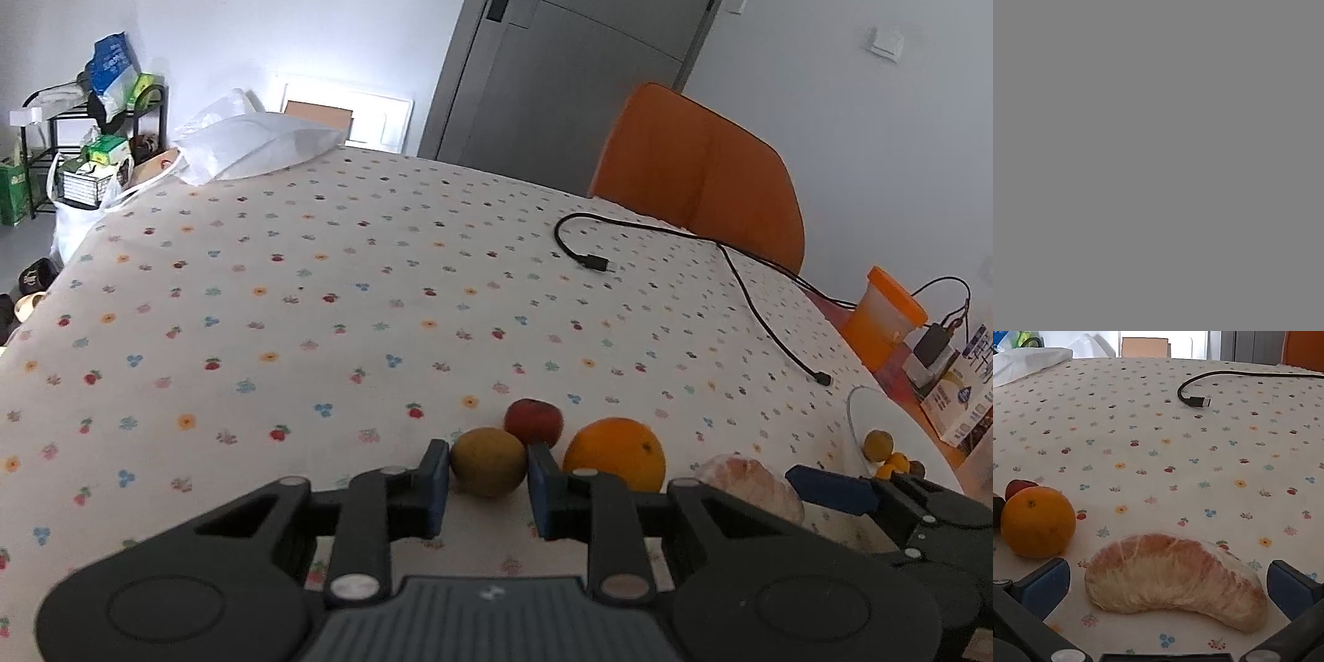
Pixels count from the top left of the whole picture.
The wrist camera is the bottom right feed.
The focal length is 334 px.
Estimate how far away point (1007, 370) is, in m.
0.399
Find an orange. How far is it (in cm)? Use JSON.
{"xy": [1038, 521], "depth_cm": 16.4}
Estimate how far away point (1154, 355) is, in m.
1.606
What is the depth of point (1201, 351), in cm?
159.2
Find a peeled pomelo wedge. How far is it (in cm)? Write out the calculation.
Position in the image: (1177, 581)
Edge pixels: (1174, 611), (1185, 538)
Span in pixels = sqrt((1185 - 1174)^2 + (611 - 538)^2) = 74 px
True span ≈ 3.6 cm
Distance = focal length * true span / span in pixels = 334 * 3.6 / 74 = 16.2 cm
